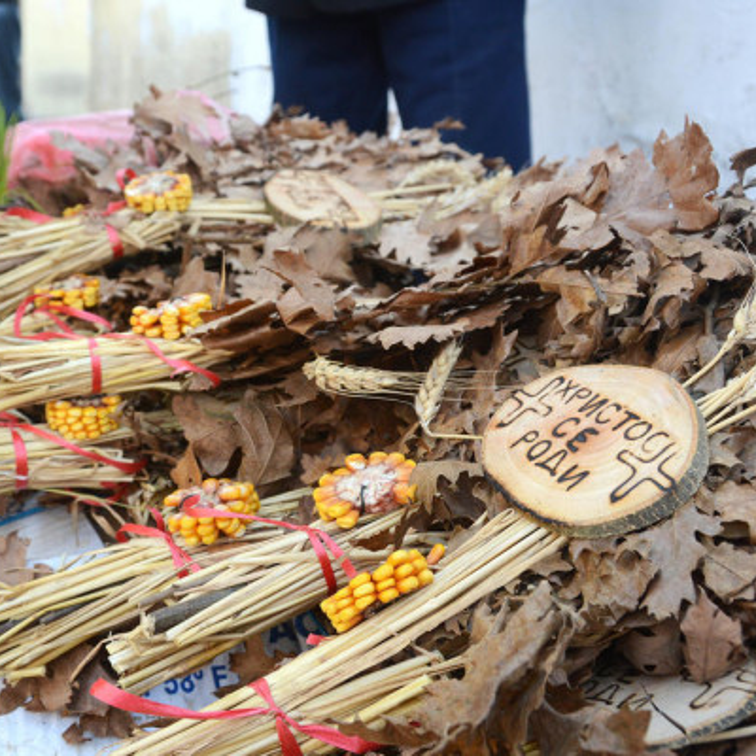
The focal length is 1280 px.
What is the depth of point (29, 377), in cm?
73.8
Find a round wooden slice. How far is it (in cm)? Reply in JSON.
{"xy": [598, 448], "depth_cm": 58.4}
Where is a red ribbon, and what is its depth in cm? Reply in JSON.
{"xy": [93, 341], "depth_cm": 75.3}
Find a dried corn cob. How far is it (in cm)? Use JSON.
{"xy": [380, 586], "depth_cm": 58.9}
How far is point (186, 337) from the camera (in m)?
0.743
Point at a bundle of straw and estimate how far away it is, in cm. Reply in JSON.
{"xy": [87, 600], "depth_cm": 65.0}
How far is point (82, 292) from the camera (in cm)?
84.4
